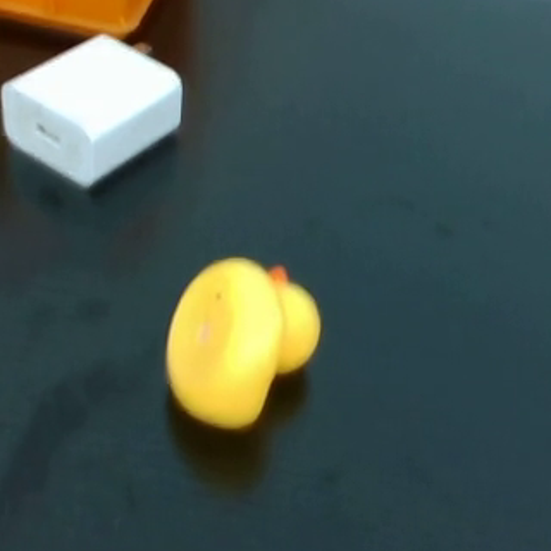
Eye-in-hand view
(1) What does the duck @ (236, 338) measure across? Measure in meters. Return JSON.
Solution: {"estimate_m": 0.058}
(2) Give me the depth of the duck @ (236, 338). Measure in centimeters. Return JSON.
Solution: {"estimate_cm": 32.8}
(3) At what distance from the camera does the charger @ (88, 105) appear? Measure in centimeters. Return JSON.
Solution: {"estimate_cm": 41.3}
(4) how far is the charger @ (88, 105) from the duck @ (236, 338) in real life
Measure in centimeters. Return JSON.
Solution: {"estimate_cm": 13.7}
